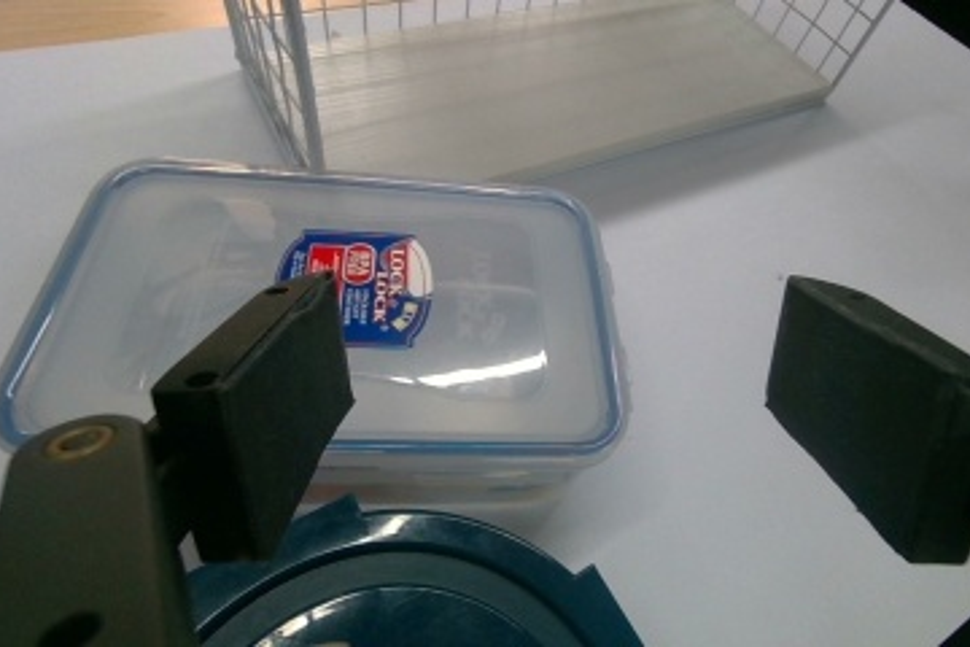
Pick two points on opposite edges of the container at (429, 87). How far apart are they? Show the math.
Physical size ~ 41.2 cm
Edges: (254, 90), (831, 90)
Size in the image = 831 - 254 = 577 px
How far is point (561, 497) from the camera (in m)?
0.249
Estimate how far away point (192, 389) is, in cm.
6.9
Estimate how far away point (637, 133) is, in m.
0.376
